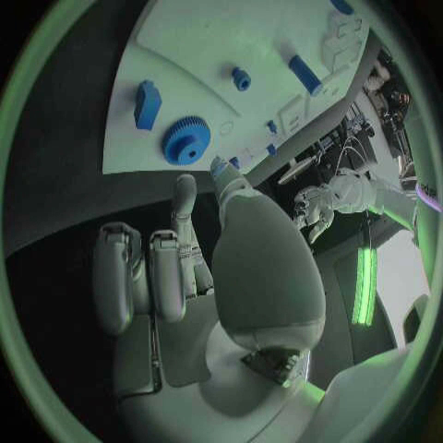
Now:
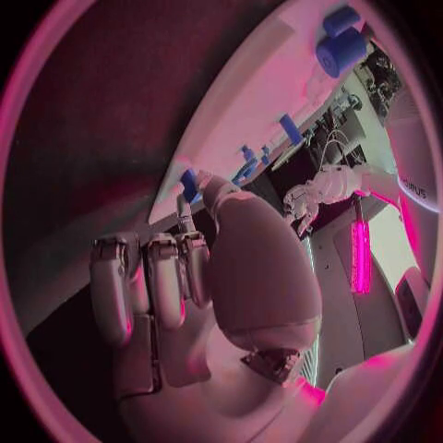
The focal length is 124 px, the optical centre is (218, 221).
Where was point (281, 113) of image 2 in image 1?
[291, 46]
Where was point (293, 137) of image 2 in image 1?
[308, 78]
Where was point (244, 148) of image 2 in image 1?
[235, 69]
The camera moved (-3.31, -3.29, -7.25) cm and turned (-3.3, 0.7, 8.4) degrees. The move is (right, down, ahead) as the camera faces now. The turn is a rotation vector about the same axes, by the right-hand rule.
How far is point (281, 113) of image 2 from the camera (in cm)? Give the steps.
In image 1: (291, 46)
Lens distortion: too large to triangulate
Estimated depth ≈ 12.2 cm
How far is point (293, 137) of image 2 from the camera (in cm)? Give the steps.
In image 1: (308, 78)
Lens distortion: too large to triangulate
Estimated depth ≈ 13.5 cm
